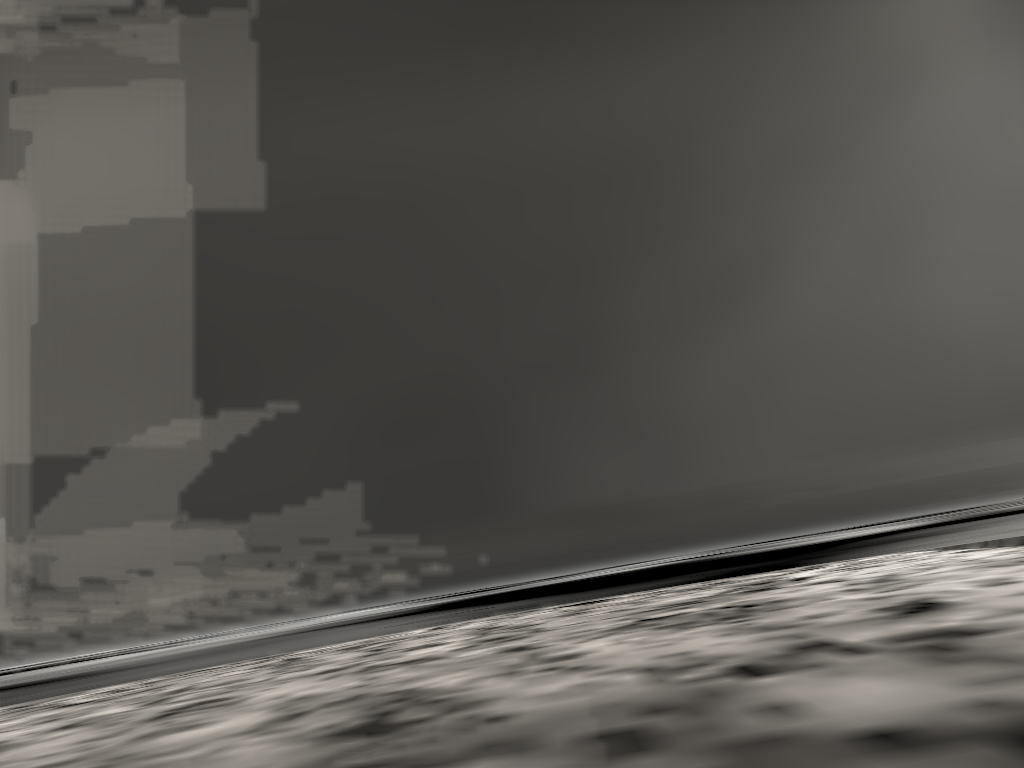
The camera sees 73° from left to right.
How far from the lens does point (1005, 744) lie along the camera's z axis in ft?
0.35

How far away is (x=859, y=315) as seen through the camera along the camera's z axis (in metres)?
0.14

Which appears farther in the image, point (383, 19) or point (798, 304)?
point (383, 19)

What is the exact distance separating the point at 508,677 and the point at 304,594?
0.537 feet

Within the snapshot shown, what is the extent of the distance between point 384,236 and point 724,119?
83mm

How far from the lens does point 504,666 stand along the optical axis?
1.005ft

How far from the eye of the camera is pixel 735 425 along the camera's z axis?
0.460ft

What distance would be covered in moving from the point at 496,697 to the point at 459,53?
0.638 feet

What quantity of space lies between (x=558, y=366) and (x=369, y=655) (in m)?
0.42

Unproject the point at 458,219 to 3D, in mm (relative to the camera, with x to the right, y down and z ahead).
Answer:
(-12, -37, 155)

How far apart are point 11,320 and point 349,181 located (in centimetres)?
8.1

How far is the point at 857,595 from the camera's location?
357mm

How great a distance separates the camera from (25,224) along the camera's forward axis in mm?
160

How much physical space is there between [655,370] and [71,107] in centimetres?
15.4

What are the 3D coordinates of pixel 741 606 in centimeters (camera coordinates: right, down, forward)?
(13.4, 12.9, 40.1)

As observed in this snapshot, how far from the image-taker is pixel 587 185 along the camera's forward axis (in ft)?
0.51

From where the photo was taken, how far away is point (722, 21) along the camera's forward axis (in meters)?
0.17

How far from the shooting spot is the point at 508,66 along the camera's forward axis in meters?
0.17

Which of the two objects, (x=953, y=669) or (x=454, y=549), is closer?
(x=454, y=549)

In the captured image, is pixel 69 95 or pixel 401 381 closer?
pixel 401 381

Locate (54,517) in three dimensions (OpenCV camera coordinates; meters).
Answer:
(-0.094, 0.027, 0.142)
